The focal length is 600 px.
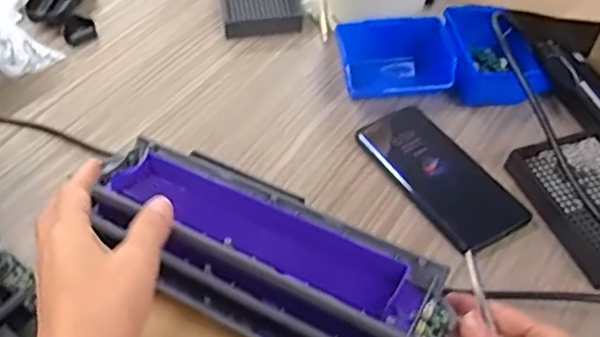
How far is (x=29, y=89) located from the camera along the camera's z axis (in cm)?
62.9

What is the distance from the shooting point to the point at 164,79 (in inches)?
25.29

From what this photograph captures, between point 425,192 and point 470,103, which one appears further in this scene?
point 470,103

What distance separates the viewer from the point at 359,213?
0.54 m

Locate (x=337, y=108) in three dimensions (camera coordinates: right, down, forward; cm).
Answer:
(3.7, -6.1, 62.5)

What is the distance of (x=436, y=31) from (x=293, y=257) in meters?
0.32

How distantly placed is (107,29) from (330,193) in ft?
1.18

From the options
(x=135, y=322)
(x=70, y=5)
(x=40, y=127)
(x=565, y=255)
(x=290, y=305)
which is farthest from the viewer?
(x=70, y=5)

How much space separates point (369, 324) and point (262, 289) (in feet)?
0.27

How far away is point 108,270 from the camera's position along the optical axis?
270 mm

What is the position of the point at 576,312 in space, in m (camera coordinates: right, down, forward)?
(0.210, 0.111, 0.479)

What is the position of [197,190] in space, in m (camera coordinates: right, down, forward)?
(-0.082, 0.017, 0.470)

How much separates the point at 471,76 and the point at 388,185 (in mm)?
153

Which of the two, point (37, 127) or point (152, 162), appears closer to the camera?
point (152, 162)

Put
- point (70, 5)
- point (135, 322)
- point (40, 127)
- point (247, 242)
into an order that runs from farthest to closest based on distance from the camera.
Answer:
point (70, 5)
point (40, 127)
point (247, 242)
point (135, 322)

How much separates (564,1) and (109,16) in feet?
1.88

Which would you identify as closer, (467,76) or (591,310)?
(591,310)

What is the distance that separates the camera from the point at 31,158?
0.56 m

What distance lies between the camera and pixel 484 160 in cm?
59.7

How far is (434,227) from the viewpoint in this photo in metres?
0.53

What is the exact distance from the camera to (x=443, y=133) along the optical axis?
0.60 meters

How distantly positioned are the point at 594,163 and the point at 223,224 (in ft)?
1.13

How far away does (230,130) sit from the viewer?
1.978ft
